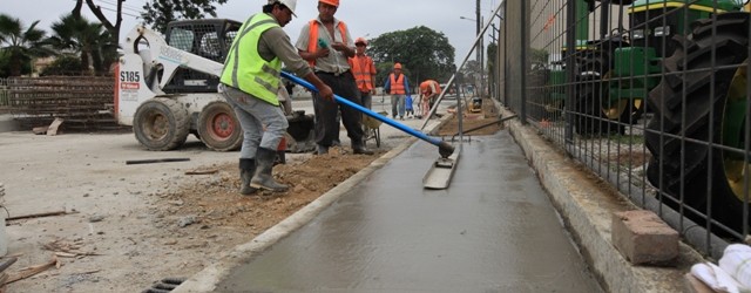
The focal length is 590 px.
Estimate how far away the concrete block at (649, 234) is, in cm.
204.7
